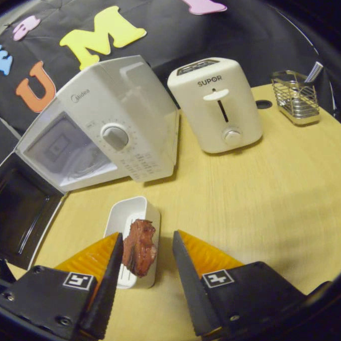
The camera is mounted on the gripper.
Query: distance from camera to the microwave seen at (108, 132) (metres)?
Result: Roughly 0.207 metres.
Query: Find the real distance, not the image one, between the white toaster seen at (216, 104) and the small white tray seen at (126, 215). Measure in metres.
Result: roughly 0.246 metres
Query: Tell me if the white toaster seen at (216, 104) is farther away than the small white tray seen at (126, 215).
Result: Nope.
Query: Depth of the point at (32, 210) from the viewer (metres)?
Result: Maybe 0.321 metres.
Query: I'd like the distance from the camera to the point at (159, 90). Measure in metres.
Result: Its depth is about 0.361 metres.
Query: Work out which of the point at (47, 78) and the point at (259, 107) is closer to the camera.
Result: Pretty sure it's the point at (259, 107).
